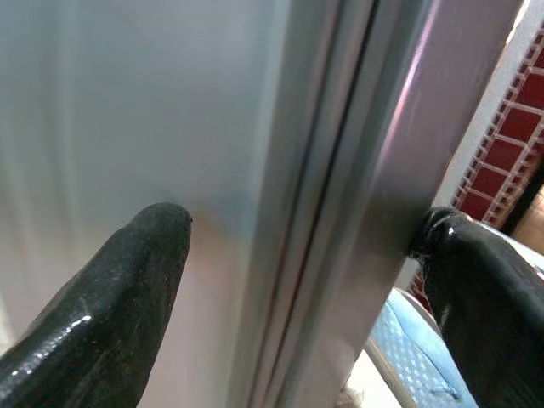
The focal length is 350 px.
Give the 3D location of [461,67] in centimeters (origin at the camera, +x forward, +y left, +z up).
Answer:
(7.0, -4.0, 2.8)

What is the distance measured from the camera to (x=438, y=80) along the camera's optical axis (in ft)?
0.227

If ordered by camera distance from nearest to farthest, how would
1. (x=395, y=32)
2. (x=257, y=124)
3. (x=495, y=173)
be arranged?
(x=395, y=32) → (x=257, y=124) → (x=495, y=173)

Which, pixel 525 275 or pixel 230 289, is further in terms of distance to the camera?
pixel 230 289

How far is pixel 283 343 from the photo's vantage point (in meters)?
0.111

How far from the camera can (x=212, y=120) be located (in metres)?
0.093

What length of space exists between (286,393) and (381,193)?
0.084m

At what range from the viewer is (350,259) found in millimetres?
86

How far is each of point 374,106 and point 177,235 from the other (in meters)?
0.056

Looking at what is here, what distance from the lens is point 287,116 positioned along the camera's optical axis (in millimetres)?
79

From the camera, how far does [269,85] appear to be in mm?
80

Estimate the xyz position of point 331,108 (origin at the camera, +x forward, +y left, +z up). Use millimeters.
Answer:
(74, -13, 20)

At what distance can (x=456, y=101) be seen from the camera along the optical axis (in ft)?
0.242

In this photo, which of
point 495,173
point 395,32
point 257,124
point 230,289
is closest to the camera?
point 395,32

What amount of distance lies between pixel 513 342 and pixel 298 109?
6.1cm

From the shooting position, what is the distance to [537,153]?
51.8 cm

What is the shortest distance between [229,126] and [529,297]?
0.244ft

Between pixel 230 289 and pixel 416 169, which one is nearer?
pixel 416 169

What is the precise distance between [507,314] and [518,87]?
1.973 feet

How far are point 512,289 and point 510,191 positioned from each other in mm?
604

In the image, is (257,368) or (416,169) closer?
(416,169)

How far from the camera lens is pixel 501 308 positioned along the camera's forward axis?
0.065 m

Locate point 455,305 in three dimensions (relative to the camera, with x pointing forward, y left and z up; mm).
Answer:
(79, -43, -24)
